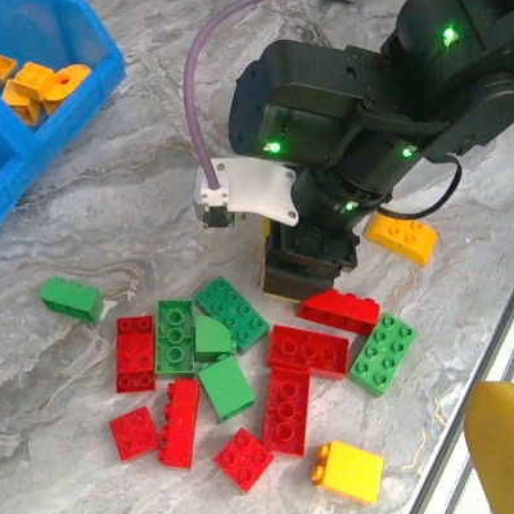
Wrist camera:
Supposing the image were spun a quarter turn four times, would the green lego at (79, 301) lie to the left or right of the red lego at (244, 460)?
1) left 2) right
1
Which of the two gets the larger horizontal pixel coordinate, the red lego at (244, 460) or the green lego at (79, 301)?
1) the green lego 2) the red lego
2
Starting a slow upward pan at the bottom of the picture, which would a viewer see before the other: the red lego at (244, 460) or the green lego at (79, 301)?
1) the red lego 2) the green lego
1
